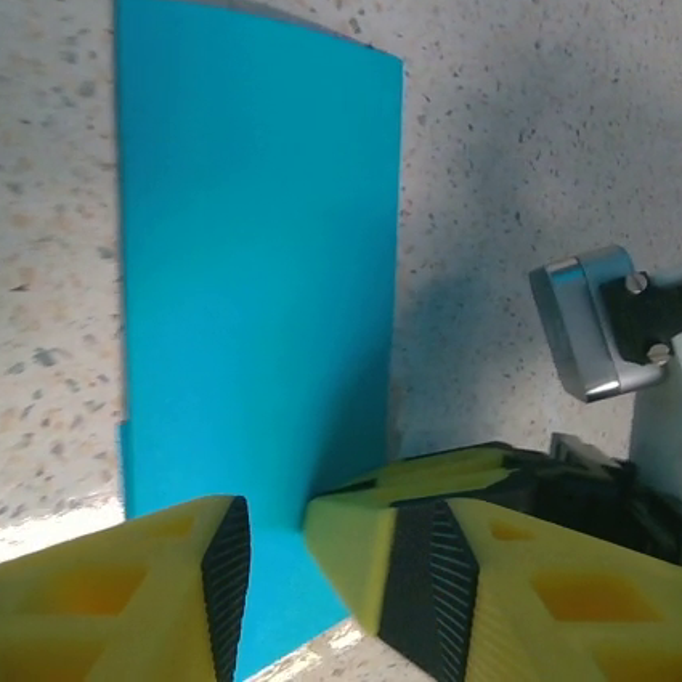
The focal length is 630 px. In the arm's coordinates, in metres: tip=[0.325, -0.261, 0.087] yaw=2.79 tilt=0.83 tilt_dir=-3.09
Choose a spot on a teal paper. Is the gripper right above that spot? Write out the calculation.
Teal paper: at (259, 124)
Going straight down, the gripper lands at: (111, 400)
Offset right in the image ~ 0.043 m
Offset up in the image ~ 0.065 m
Image right, in the arm's axes = (cos(yaw), sin(yaw)) = (cos(2.79), sin(2.79)) = (-0.939, 0.344)
Image up, in the arm's axes = (-sin(yaw), cos(yaw)) = (-0.344, -0.939)
Move = offset right * image right + offset up * image up = 0.043 * (-0.939, 0.344) + 0.065 * (-0.344, -0.939) = (-0.063, -0.046) m
Target = tip + move = (0.325, -0.261) + (-0.063, -0.046) = (0.262, -0.307) m
Length of the move = sqrt((-0.063)**2 + (-0.046)**2) = 0.078 m
Lined up (within 0.02 m)? 0.078 >= 0.02, so no
